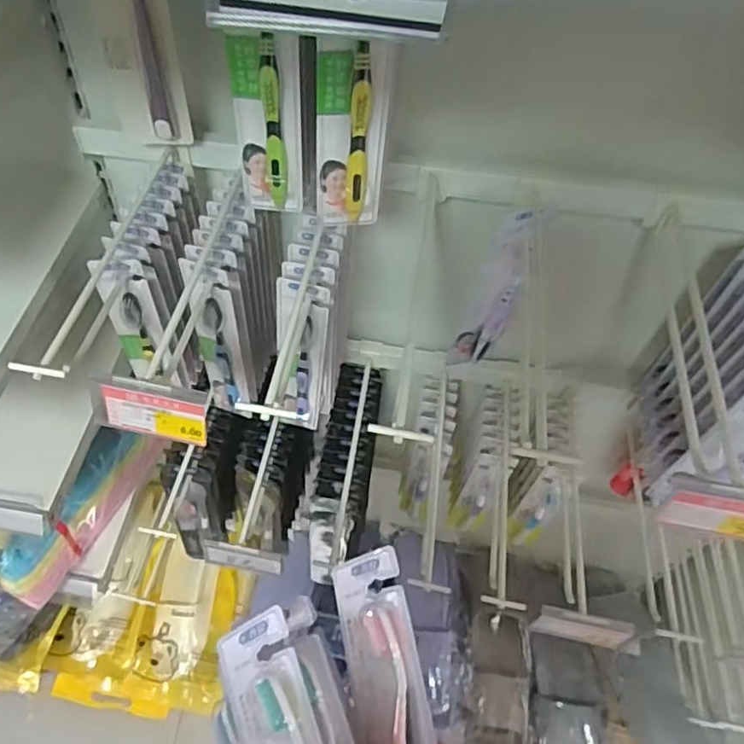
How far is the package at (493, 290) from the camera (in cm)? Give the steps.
Edge pixels: (531, 209), (468, 363)
True size across the view ≈ 16.7 cm
Size in pixels = √((531 - 468)² + (363 - 209)²) = 166 px
Focal length ≈ 650 px
Depth = focal length × true size / size in pixels = 650 × 16.7 / 166 = 65.4 cm
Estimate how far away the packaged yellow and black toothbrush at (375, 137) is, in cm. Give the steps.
Edge pixels: (382, 40), (359, 225)
True size across the view ≈ 11.9 cm
Size in pixels = √((382 - 359)² + (225 - 40)²) = 186 px
Depth = focal length × true size / size in pixels = 650 × 11.9 / 186 = 41.6 cm
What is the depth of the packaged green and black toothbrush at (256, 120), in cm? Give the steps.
Edge pixels: (258, 35), (262, 208)
True size across the view ≈ 11.5 cm
Size in pixels = √((262 - 258)² + (208 - 35)²) = 173 px
Depth = focal length × true size / size in pixels = 650 × 11.5 / 173 = 43.2 cm
